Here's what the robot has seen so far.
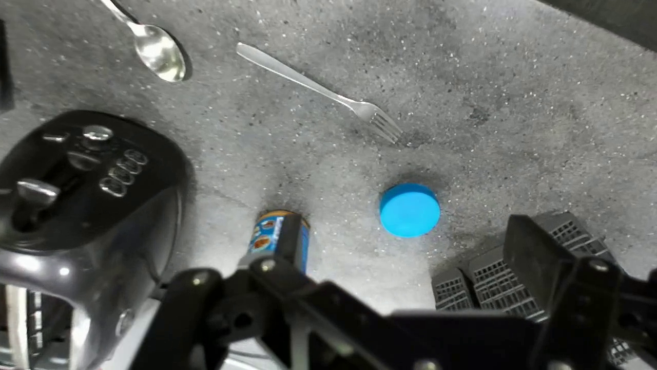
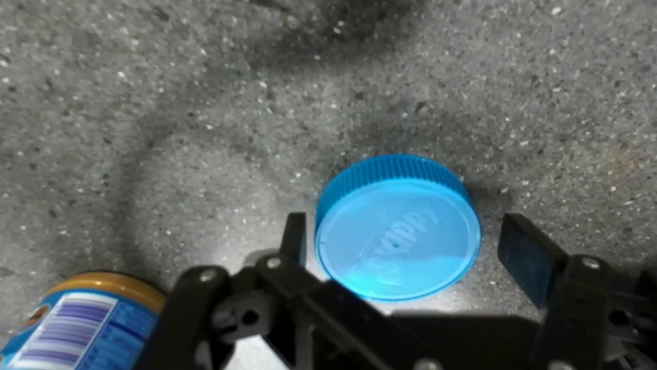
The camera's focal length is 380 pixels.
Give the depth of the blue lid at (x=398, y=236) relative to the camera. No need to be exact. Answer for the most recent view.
About 0.15 metres from the camera.
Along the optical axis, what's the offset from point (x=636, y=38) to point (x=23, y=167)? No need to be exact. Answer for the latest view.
0.03 metres farther.
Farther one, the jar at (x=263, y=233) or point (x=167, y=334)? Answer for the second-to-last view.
The jar at (x=263, y=233) is farther.
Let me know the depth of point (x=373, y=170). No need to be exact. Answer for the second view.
Around 0.14 metres.
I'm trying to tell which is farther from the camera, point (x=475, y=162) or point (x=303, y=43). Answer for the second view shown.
Point (x=475, y=162) is the more distant one.
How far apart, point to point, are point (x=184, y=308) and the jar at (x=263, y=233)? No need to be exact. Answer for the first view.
Somewhere around 0.35 metres.
